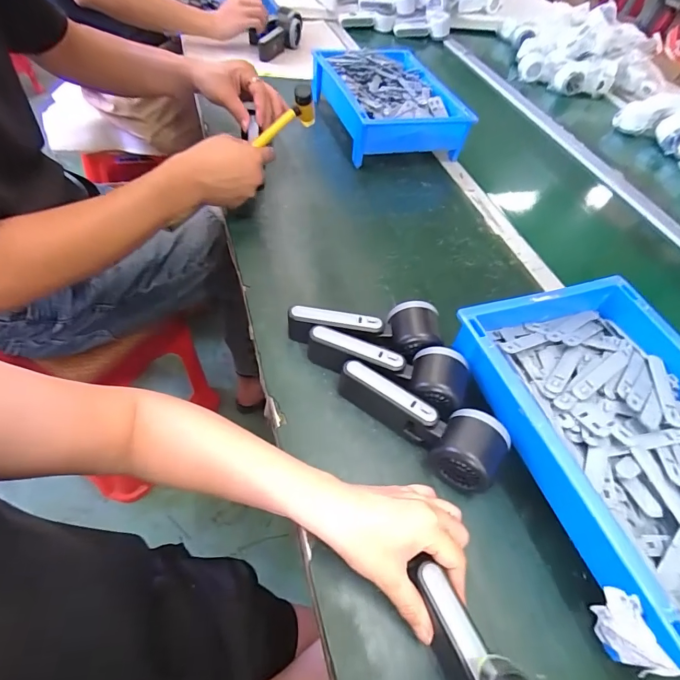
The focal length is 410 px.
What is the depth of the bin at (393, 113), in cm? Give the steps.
Opposite edges: (316, 107), (467, 107)
True span ≈ 29.1 cm
Apparent span = 467 - 316 = 151 px
Depth = focal length * true span / apparent span = 410 * 29.1 / 151 = 79.0 cm
